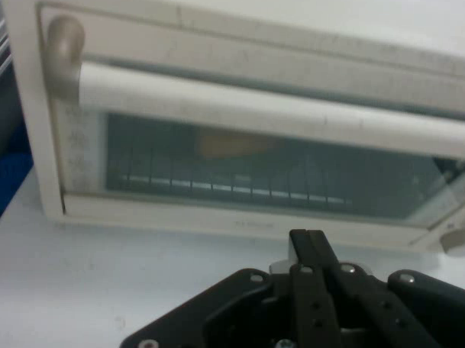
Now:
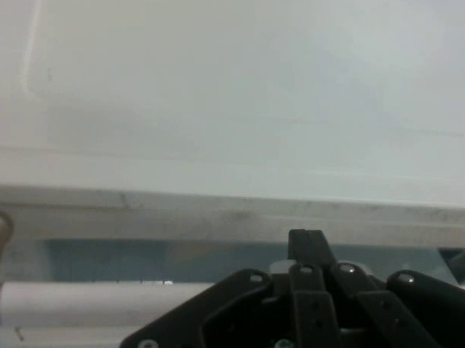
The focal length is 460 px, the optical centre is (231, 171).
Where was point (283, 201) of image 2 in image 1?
[313, 32]
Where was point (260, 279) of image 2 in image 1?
on the gripper
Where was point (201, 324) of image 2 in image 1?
on the gripper
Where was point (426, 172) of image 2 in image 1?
[440, 27]
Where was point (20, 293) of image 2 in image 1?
[92, 73]
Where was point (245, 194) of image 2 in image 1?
[280, 22]
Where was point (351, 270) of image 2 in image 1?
on the gripper
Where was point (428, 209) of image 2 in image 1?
[440, 55]
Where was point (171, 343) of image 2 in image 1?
on the gripper
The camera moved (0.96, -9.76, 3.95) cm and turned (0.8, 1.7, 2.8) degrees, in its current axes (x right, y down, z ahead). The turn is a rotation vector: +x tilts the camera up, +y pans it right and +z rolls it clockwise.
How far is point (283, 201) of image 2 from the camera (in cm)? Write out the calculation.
In image 1: (313, 32)
Lens distortion: small
With the camera's turn undone = (313, 32) rotated by (-0.8, -1.7, -2.8) degrees = (292, 36)
Disparity in y = 36 - 201 = -165 px
Pixels from centre = 36 - 171 = -135 px
Depth = (focal length * move down - pixels from centre * move ahead) / disparity = (460 * (-9.76) - (-135) * 3.95) / (-165) = (-4489.6 - (-533.25)) / (-165) = -3956.35 / (-165) = 24.0 cm
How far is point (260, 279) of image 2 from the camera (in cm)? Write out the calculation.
In image 1: it moves with the camera, so can't triangulate
Estimated depth ~ 13.2 cm
